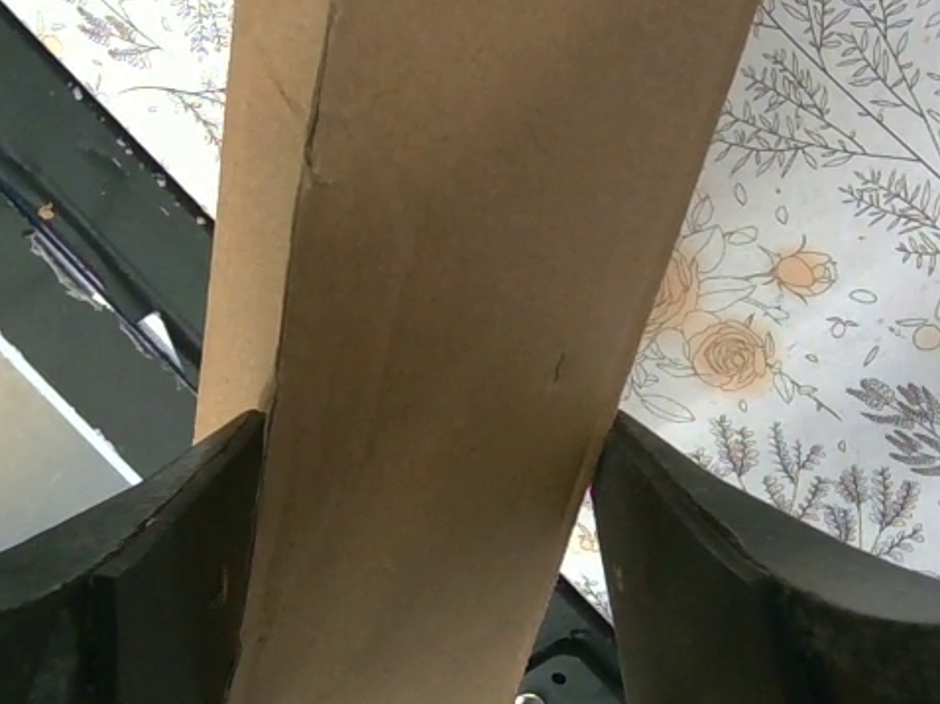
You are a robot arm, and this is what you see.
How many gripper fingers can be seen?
There are two gripper fingers in view.
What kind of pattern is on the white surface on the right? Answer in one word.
Floral
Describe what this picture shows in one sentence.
Two dark gripper fingers are on either side of a brown cardboard object, above a white surface printed with flowers and leaves.
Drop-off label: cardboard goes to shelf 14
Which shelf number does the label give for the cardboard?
Shelf 14
